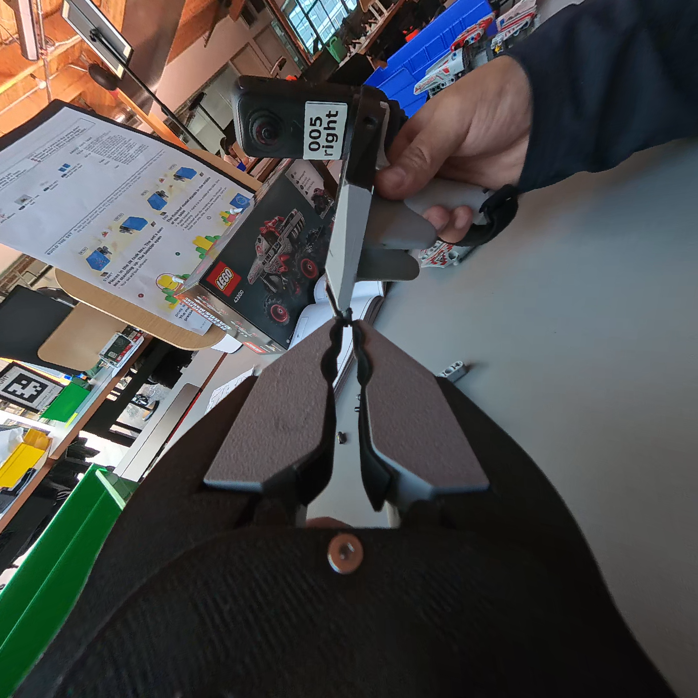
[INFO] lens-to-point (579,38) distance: 15.7 cm
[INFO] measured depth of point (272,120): 20.3 cm
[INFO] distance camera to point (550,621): 4.3 cm
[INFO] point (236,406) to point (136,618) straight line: 4.7 cm
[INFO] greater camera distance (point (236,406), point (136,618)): Point (236,406)
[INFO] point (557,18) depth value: 16.2 cm
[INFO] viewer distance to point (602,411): 15.2 cm
